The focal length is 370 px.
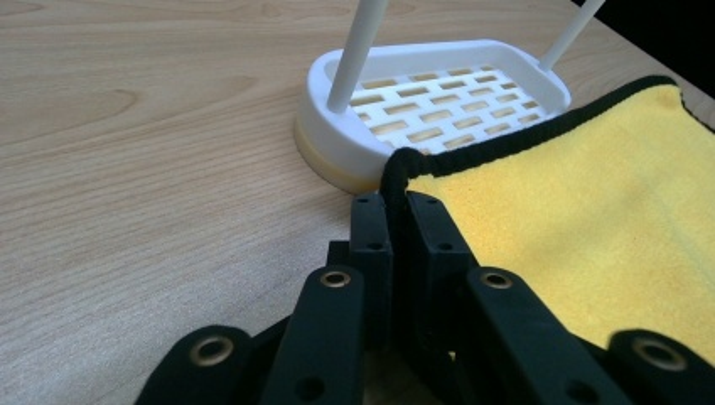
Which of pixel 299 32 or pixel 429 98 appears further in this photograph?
pixel 299 32

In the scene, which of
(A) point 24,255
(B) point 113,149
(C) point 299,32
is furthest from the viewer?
(C) point 299,32

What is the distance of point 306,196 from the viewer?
139 mm

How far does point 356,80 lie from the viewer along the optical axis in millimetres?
123

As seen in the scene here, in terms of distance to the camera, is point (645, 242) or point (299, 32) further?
point (299, 32)

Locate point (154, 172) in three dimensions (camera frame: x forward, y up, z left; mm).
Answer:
(125, 10, 70)

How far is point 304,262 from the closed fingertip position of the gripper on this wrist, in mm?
31

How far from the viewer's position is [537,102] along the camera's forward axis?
0.721 ft

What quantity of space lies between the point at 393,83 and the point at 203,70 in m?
0.09

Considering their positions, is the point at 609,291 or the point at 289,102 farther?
the point at 289,102

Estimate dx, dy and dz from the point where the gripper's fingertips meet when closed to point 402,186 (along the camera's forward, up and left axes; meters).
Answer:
(0.003, 0.013, -0.004)

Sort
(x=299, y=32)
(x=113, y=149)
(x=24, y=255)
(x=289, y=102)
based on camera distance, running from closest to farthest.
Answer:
(x=24, y=255)
(x=113, y=149)
(x=289, y=102)
(x=299, y=32)

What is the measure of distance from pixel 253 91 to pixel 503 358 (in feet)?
0.49

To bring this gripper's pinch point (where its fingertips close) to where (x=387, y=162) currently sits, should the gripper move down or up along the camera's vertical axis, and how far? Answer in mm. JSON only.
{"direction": "up", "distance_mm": 21}

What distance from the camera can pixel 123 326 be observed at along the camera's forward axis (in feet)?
0.31

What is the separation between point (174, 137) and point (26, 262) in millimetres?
60

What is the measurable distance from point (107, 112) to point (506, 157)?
17.2 cm

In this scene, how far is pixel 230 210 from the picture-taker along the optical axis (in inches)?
4.93

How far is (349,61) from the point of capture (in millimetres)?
116

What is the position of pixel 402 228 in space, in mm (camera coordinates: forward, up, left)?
(99, -7, -12)

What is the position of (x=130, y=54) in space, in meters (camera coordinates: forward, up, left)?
(0.156, 0.064, 0.098)

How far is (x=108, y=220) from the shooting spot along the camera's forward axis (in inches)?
4.33

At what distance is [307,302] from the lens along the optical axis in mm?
64

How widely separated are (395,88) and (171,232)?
12.0 centimetres

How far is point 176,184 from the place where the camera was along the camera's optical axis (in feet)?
0.41

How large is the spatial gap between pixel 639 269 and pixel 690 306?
0.84 inches

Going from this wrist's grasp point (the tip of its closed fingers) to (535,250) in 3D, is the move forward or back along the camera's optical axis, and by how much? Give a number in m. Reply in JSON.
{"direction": "forward", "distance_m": 0.031}
